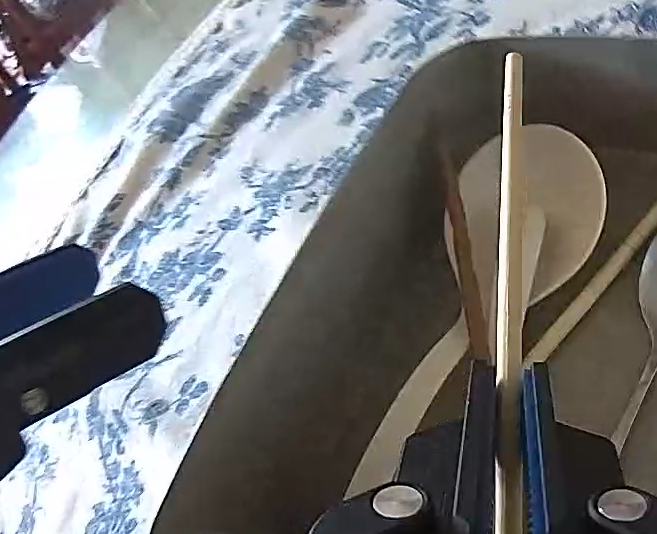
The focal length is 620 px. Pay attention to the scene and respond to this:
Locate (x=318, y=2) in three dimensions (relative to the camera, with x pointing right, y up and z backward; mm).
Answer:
(-14, 180, -399)

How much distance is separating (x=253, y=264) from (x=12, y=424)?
0.582 ft

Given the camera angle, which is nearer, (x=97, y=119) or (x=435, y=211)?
(x=435, y=211)

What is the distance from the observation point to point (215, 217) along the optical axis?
0.32 meters

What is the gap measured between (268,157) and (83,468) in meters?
0.19

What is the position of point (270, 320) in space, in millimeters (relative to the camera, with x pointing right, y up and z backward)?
(-17, -15, -179)

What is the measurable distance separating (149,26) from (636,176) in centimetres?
57.9

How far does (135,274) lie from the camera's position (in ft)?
1.10

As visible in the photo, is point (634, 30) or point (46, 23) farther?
point (46, 23)

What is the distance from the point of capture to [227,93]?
0.40 meters

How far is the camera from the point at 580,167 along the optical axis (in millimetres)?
179

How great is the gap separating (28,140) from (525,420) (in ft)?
2.25

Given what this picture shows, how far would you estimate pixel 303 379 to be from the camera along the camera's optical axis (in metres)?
0.19

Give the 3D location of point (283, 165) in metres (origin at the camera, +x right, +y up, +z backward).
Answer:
(-0.024, 0.051, -0.316)

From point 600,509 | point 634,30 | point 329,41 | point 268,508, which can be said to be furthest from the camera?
point 329,41

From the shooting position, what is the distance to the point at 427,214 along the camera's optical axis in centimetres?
21.9

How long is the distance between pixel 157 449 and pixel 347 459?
0.313 ft

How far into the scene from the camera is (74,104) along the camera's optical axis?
1.994 ft

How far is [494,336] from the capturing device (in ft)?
0.58

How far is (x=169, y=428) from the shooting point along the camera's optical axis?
0.833ft

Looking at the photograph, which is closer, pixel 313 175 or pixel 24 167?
pixel 313 175

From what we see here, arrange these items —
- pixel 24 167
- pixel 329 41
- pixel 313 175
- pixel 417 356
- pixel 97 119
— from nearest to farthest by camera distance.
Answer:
pixel 417 356 → pixel 313 175 → pixel 329 41 → pixel 97 119 → pixel 24 167

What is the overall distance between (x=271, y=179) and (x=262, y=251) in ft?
0.15
